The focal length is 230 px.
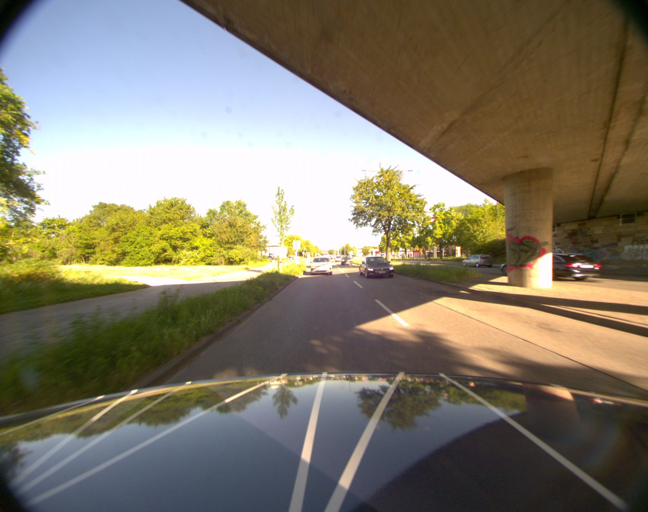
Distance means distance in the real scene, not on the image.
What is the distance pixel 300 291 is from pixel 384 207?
15289mm

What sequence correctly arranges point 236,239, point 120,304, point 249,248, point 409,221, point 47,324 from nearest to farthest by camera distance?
point 47,324 → point 120,304 → point 409,221 → point 236,239 → point 249,248

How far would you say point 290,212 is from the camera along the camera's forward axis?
17367mm

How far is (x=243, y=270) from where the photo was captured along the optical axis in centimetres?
2394

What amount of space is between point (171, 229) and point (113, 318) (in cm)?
3436

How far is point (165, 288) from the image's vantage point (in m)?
11.2

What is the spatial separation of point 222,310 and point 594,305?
31.8 ft

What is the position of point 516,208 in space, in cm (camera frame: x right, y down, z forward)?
(715, -188, 853)

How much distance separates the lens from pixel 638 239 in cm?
1737

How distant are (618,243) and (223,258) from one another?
1625 inches

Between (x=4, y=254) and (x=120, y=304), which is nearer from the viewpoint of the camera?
(x=120, y=304)

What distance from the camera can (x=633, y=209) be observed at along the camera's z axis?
639 inches

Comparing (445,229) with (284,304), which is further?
(445,229)

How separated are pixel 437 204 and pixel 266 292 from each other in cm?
5368

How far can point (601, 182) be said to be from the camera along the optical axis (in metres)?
10.4

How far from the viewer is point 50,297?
749cm

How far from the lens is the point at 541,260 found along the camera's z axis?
8.13m

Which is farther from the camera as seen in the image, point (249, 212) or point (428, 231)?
point (428, 231)

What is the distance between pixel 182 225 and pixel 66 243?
25.6 metres

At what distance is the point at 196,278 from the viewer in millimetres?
15178

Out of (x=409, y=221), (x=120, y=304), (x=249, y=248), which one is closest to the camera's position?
(x=120, y=304)

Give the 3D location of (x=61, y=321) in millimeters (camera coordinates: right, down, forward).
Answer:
(-6636, 1574, 5729)

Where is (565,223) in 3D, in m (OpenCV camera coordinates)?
(23.90, -3.44, 22.66)
